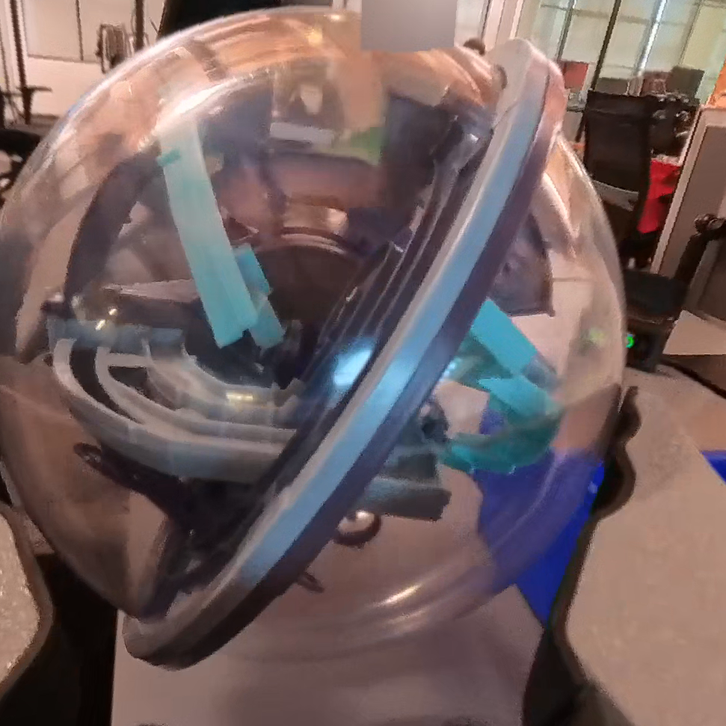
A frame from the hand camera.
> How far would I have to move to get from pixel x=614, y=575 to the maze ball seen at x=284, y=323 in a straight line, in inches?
approx 2.4 inches
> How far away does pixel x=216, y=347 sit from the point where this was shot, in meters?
The depth is 0.098 meters.
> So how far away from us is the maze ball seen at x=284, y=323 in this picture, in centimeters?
9.9 centimeters from the camera.
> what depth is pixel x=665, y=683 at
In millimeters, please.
About 67 millimeters from the camera.
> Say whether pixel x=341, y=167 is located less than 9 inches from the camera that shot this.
yep
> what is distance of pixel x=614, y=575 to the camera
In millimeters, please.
Looks like 81 millimeters.
